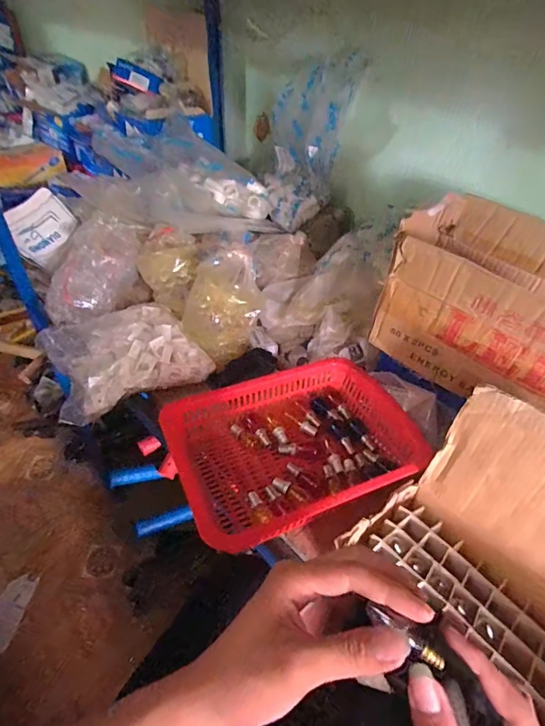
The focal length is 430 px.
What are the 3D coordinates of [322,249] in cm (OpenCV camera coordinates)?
(8.8, -19.9, 75.5)

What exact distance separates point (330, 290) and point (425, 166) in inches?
9.40

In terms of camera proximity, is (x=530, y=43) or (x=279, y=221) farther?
(x=279, y=221)

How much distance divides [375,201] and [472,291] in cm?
35.9

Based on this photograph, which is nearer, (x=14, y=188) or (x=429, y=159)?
(x=429, y=159)

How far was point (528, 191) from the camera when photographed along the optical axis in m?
0.56

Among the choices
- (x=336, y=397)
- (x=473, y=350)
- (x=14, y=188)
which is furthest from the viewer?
(x=14, y=188)

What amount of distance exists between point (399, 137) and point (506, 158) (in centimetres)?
17.3

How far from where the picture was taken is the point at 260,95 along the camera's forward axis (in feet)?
2.76

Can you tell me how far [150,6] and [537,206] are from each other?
825mm

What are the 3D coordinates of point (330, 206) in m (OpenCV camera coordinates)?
(0.107, -0.291, 0.796)

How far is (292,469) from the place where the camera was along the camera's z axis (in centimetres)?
53.2

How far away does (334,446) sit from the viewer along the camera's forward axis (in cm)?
56.3

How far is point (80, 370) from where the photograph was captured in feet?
2.18

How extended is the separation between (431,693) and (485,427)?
0.24 meters

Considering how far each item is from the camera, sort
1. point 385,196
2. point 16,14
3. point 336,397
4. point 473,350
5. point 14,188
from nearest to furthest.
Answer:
1. point 473,350
2. point 336,397
3. point 385,196
4. point 14,188
5. point 16,14

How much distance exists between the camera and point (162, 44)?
0.89 meters

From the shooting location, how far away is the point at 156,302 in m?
0.75

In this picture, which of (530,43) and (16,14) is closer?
(530,43)

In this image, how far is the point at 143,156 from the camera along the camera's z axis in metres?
0.74

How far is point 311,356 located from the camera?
25.36 inches

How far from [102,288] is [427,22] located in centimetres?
60.2

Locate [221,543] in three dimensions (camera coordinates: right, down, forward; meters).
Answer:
(-0.053, 0.190, 0.452)
